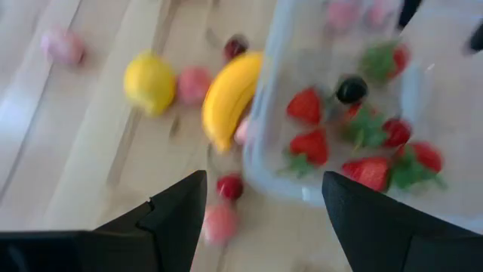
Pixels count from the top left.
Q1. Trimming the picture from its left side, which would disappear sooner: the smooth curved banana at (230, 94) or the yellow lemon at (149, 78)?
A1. the yellow lemon

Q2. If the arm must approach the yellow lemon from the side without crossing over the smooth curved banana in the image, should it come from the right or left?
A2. left

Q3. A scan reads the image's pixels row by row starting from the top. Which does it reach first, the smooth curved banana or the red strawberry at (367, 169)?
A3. the smooth curved banana

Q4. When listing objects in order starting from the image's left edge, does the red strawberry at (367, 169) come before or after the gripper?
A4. after

